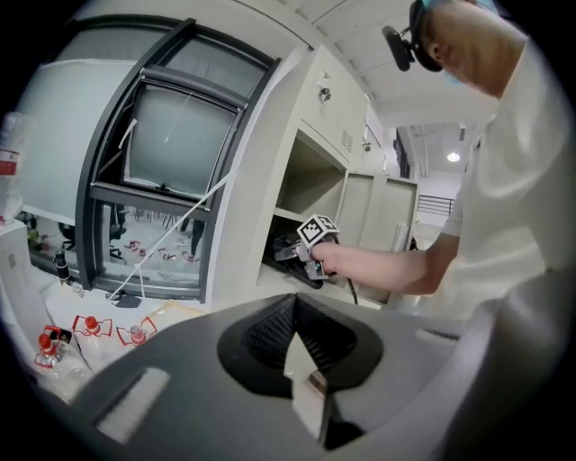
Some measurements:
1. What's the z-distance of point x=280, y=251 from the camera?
Roughly 41.4 centimeters.
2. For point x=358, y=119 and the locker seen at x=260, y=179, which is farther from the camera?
Point x=358, y=119.
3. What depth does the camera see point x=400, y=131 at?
Roughly 284.9 centimeters.
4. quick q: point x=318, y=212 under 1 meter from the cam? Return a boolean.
True
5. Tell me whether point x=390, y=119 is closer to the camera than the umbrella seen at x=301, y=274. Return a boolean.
False
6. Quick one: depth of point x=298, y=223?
Roughly 64.8 centimeters.
